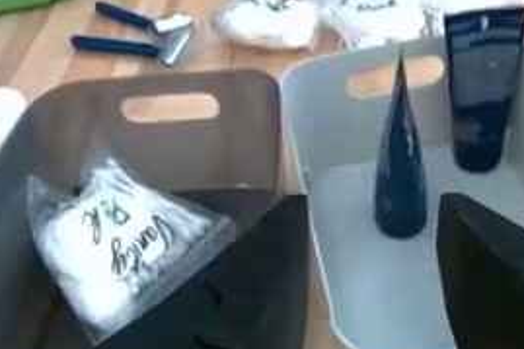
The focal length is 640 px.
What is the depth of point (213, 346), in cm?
6.0
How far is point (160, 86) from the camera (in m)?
0.359
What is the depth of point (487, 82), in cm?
35.0
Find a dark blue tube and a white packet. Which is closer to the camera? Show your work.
Dark blue tube: at (482, 30), depth ~ 33.6 cm
White packet: at (265, 18), depth ~ 51.1 cm
Compare the depths: 33.6 < 51.1
Answer: dark blue tube
